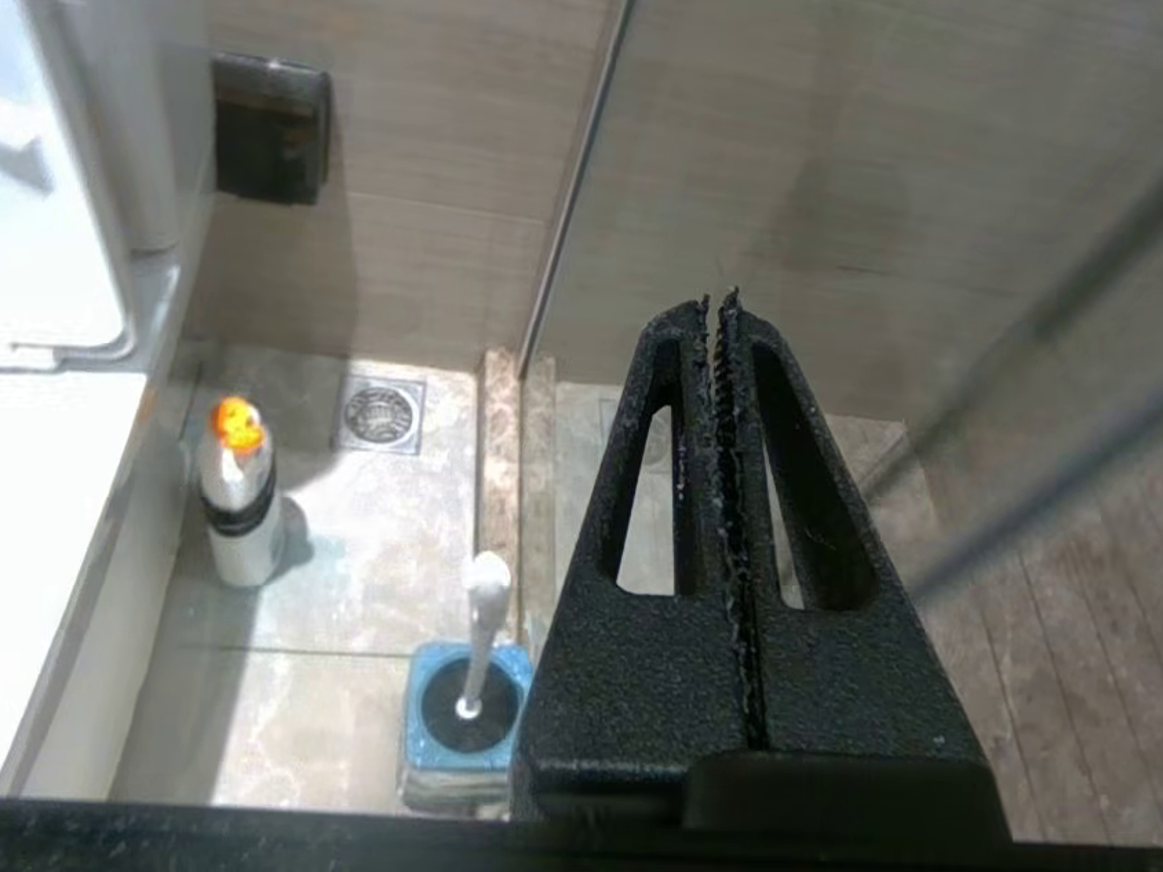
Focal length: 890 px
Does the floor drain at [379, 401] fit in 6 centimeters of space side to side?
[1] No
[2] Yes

[1]

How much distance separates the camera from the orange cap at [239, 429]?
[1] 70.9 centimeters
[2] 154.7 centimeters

[1]

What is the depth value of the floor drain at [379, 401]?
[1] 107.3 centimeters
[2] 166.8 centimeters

[1]

